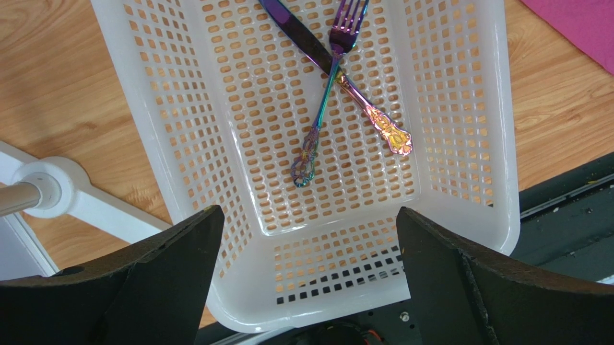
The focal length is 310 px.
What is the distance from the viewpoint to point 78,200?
0.31 metres

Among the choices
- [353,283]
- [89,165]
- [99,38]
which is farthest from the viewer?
[89,165]

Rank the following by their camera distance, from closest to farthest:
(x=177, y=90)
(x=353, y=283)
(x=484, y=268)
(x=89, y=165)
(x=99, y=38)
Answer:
(x=484, y=268) → (x=177, y=90) → (x=353, y=283) → (x=99, y=38) → (x=89, y=165)

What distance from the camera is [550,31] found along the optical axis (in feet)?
1.07

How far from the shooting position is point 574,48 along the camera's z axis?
0.33 m

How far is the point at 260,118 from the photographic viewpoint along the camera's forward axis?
0.32 metres

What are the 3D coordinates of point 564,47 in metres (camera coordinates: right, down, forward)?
(0.272, -0.138, 0.331)

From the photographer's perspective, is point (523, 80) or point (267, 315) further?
point (523, 80)

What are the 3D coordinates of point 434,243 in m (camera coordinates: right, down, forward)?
(0.042, 0.023, 0.105)

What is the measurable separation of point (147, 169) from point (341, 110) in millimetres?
214

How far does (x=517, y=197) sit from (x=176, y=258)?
25.8 cm

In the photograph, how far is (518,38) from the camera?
32.6cm

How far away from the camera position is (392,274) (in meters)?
0.27

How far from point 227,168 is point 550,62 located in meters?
0.36

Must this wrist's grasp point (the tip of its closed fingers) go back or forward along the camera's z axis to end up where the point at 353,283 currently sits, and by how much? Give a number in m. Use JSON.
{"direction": "forward", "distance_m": 0.124}

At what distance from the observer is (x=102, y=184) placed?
0.33 metres

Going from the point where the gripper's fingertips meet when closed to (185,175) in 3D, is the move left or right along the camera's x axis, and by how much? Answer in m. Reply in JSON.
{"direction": "left", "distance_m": 0.095}

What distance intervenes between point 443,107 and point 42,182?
37.9 centimetres

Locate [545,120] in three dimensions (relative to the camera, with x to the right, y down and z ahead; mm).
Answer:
(264, -63, 348)

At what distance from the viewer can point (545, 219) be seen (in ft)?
1.22

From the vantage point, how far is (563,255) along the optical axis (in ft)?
1.25

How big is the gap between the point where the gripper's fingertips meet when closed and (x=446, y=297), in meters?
0.07

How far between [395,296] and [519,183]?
224mm

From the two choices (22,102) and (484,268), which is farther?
(22,102)

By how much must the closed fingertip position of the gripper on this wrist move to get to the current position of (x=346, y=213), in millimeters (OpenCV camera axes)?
(40, 24, 202)

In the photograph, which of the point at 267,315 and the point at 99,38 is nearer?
the point at 267,315
